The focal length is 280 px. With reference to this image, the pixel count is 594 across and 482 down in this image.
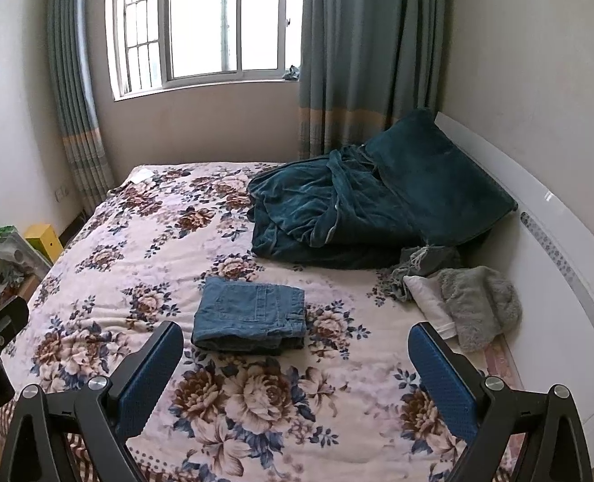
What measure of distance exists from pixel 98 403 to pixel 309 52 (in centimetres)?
164.2

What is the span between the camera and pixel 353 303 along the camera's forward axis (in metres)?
0.831

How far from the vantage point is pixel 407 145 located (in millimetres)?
1053

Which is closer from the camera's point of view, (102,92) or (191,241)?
(191,241)

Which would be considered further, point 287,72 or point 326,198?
point 287,72

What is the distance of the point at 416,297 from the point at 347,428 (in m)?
0.456

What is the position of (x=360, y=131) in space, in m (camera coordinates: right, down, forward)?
(0.394, -0.673, 1.592)

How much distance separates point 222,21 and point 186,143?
34.87 inches

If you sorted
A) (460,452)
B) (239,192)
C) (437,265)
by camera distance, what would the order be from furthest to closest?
(239,192), (437,265), (460,452)

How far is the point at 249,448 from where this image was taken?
0.484 m

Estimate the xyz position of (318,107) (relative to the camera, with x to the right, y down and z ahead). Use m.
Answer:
(0.126, -0.762, 1.457)

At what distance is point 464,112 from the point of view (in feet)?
3.697

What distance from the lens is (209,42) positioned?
1425 mm

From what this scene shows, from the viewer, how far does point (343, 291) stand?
0.867m

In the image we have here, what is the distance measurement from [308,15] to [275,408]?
1729 millimetres

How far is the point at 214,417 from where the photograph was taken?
21.00 inches

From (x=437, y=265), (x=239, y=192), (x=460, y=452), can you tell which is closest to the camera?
(x=460, y=452)

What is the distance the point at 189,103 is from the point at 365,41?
1.147 m

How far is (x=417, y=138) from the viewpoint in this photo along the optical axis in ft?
3.391

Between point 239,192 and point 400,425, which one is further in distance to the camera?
point 239,192

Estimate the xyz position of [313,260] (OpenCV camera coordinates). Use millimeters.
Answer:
(55, 66, 931)

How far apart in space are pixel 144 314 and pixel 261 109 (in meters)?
1.342

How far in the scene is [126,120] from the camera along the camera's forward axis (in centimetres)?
159.3
